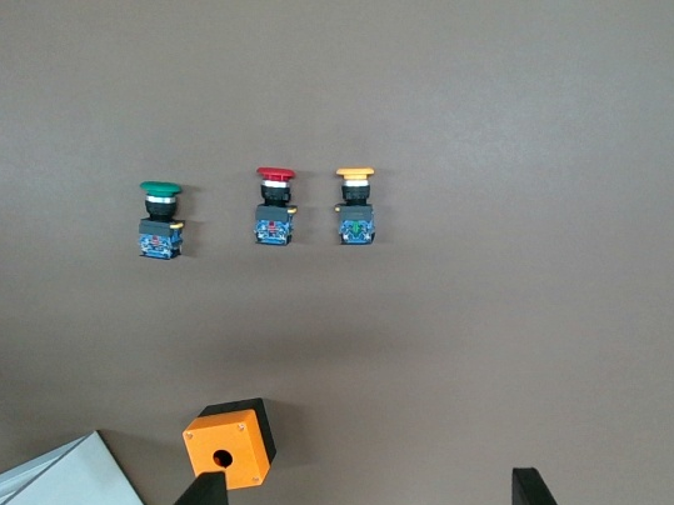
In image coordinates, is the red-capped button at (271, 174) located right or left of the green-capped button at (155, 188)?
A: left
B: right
B
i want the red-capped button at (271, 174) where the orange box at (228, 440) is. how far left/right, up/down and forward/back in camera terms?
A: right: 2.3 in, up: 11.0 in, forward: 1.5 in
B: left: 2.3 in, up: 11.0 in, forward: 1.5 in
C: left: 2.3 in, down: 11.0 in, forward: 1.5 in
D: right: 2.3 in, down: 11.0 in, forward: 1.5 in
C
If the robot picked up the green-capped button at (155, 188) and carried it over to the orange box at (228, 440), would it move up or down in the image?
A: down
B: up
A
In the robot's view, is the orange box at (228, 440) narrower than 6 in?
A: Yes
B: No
A
